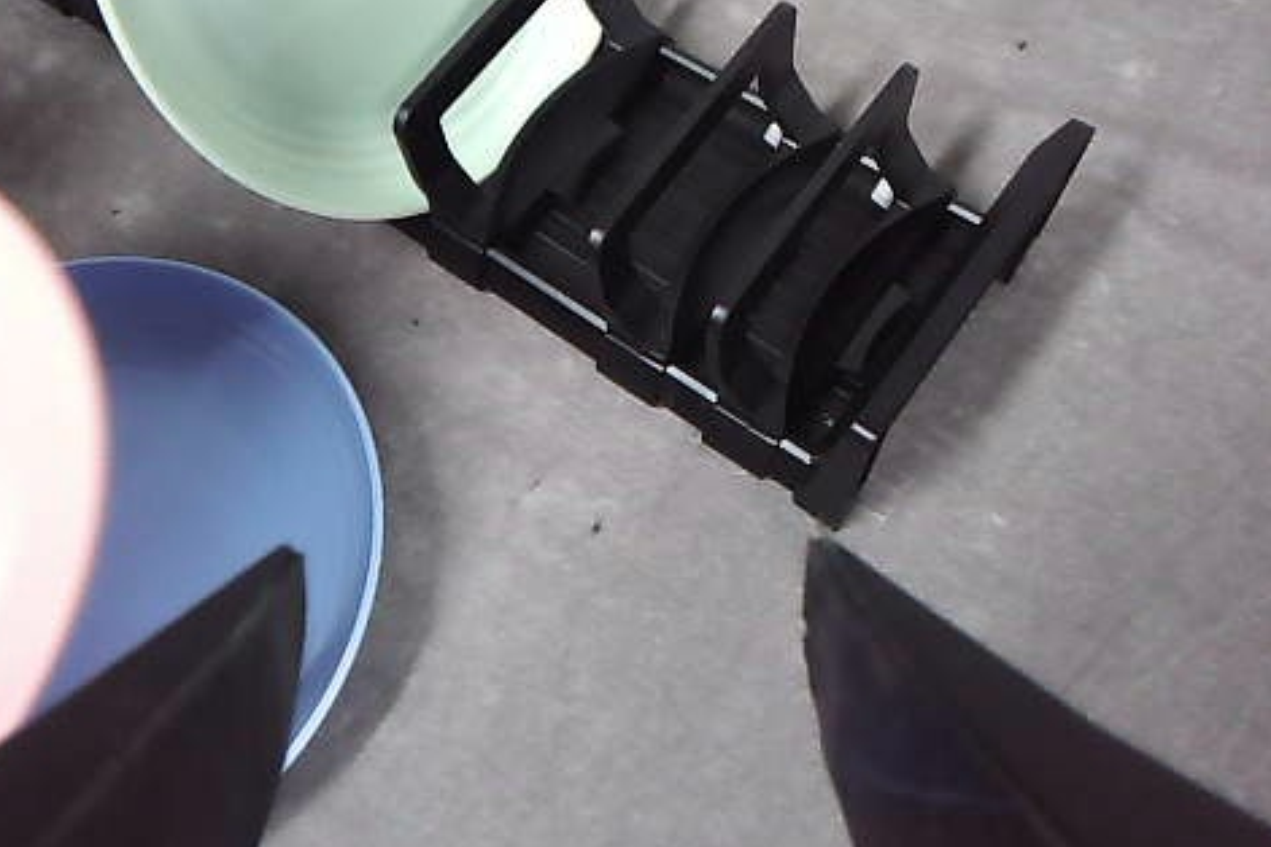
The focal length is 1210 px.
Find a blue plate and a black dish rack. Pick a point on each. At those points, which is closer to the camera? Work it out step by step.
Blue plate: pixel (241, 432), depth ≈ 39.9 cm
Black dish rack: pixel (770, 268), depth ≈ 34.2 cm
Depths: 34.2 < 39.9
Closer to the camera: black dish rack
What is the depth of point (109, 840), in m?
0.081
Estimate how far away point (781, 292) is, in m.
0.385
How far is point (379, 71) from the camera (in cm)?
41.4
